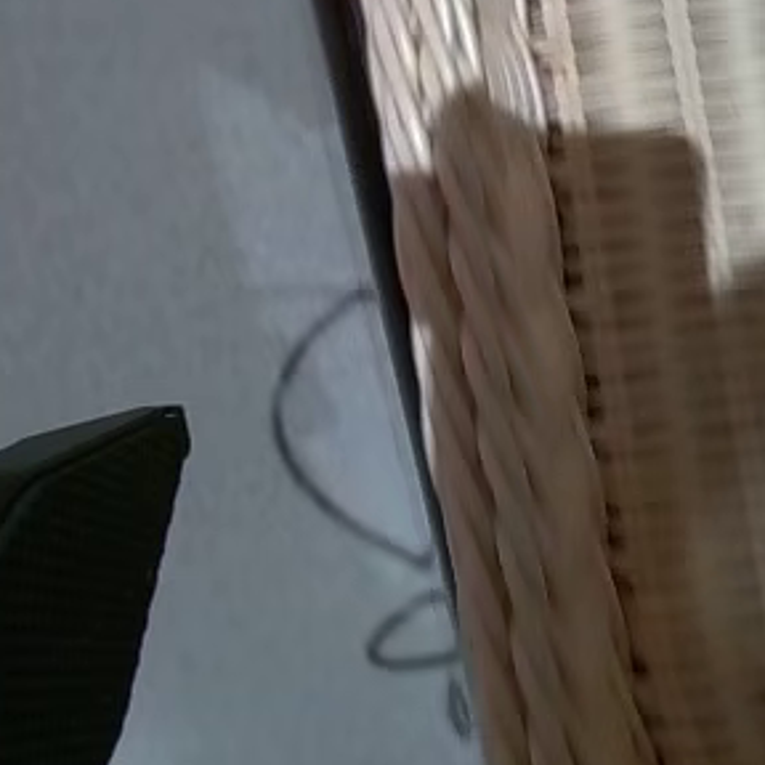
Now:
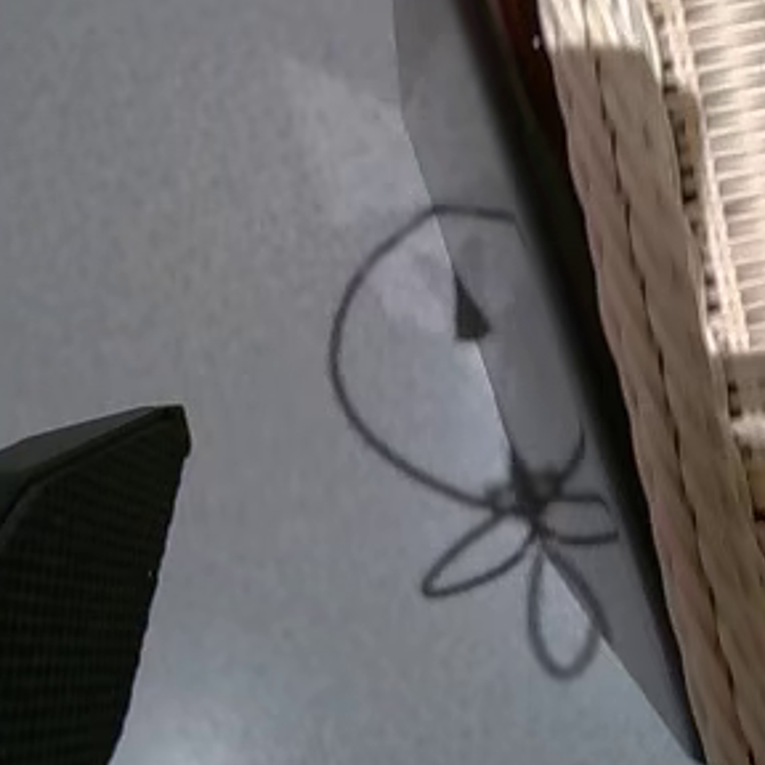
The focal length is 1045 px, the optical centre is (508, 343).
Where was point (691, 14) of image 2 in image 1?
[587, 67]
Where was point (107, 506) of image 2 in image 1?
on the gripper
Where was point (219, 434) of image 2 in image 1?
hidden
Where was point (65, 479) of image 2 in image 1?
on the gripper
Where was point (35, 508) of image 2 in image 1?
on the gripper
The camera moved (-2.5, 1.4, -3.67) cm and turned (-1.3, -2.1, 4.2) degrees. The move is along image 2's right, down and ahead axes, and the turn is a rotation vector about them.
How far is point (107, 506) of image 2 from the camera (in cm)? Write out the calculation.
Match in image 1: it moves with the camera, so can't triangulate
Depth ≈ 9.2 cm
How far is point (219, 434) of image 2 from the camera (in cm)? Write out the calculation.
Match in image 1: hidden, so can't triangulate
Depth ≈ 59.4 cm
